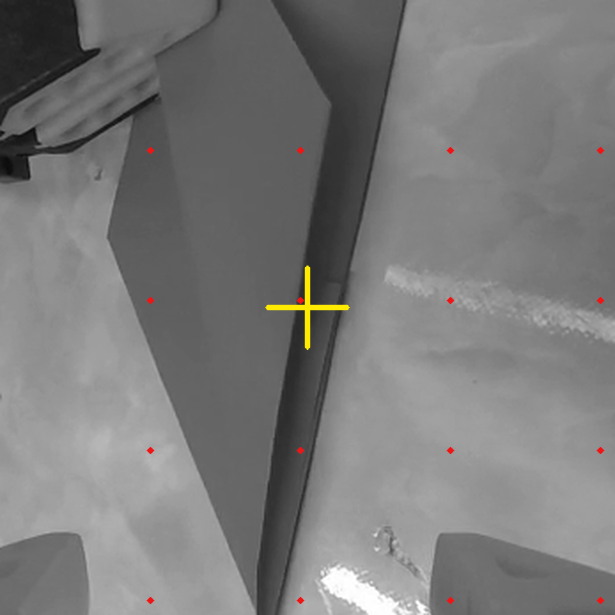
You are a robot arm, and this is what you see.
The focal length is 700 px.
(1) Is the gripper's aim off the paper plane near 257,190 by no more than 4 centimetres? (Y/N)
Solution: Y
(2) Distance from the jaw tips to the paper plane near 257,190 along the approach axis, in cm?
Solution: 9.4 centimetres
